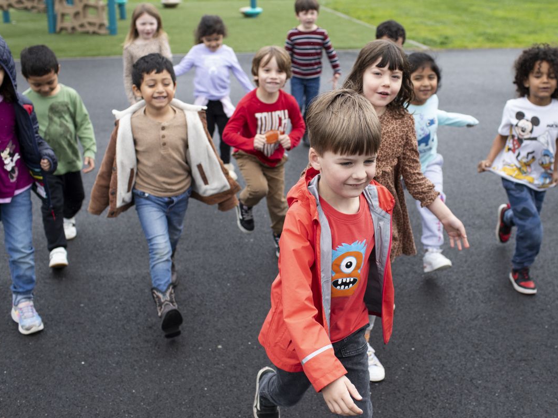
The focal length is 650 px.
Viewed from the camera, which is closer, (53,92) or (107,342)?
(107,342)

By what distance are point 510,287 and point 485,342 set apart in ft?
2.66

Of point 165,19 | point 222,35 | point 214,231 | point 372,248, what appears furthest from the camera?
point 165,19

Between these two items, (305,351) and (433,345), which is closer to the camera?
(305,351)

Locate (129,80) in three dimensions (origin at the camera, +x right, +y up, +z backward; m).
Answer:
(-1.50, 1.29, -6.62)

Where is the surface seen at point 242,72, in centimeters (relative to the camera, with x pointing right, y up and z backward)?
(-39, 145, -694)

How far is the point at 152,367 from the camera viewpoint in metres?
3.91

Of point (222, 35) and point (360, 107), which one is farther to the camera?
point (222, 35)

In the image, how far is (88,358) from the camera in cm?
400

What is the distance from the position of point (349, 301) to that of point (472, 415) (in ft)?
3.83

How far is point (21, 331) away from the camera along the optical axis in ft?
13.9

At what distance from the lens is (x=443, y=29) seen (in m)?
15.8

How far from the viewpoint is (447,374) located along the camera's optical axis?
12.5 feet

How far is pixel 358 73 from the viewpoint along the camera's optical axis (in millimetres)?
3624

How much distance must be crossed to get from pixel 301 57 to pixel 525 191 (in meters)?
3.77

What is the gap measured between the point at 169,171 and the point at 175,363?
1.23 meters

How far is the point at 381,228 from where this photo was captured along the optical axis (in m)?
2.84

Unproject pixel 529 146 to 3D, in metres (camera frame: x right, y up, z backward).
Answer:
(1.78, 0.44, -4.56)

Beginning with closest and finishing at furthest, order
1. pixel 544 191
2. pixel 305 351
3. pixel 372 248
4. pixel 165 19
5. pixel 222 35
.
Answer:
pixel 305 351, pixel 372 248, pixel 544 191, pixel 222 35, pixel 165 19

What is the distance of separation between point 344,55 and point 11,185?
968 cm

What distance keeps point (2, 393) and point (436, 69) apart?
3515mm

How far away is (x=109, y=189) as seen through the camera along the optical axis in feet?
14.1

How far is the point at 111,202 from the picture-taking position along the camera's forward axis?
4265 mm
